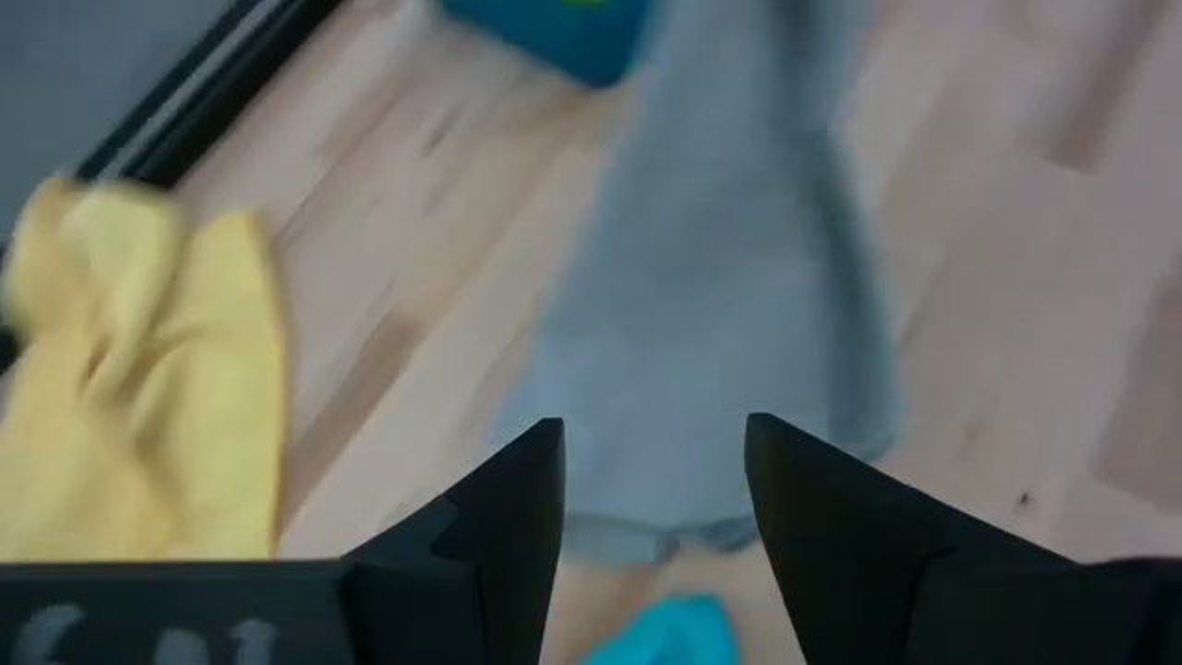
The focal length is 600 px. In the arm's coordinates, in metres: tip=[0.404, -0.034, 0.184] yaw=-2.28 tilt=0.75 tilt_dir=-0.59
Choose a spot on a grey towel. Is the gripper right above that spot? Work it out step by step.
Grey towel: at (721, 314)
Where the gripper would land: (663, 531)
Error right in the image ≈ 0.035 m
Error up in the image ≈ 0.108 m
Image right, in the arm's axes = (cos(yaw), sin(yaw)) = (cos(-2.28), sin(-2.28)) = (-0.651, -0.759)
Image up, in the arm's axes = (-sin(yaw), cos(yaw)) = (0.759, -0.651)
Move = error right · image right + error up · image up = 0.035 · (-0.651, -0.759) + 0.108 · (0.759, -0.651) = (0.059, -0.097) m
Goal = tip + move = (0.404, -0.034) + (0.059, -0.097) = (0.463, -0.131) m
Distance to move = √(0.059² + (-0.097)²) = 0.114 m
Lined up (within 0.02 m)? 0.114 ≥ 0.02, so no
